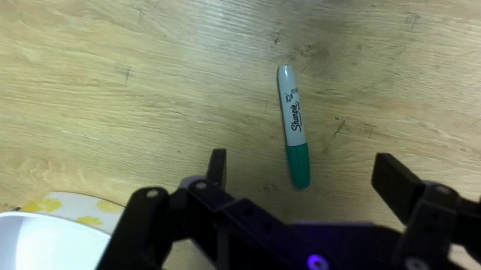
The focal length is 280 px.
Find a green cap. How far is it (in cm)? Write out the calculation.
Position in the image: (298, 152)
Edge pixels: (290, 168), (309, 165)
Size in pixels = sqrt((309 - 290)**2 + (168 - 165)**2) = 19 px
Actual size ~ 2.2 cm
Depth = focal length * actual size / size in pixels = 280 * 2.2 / 19 = 32.4 cm
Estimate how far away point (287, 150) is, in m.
0.307
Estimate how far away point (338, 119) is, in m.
0.307
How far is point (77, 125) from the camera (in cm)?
30.7
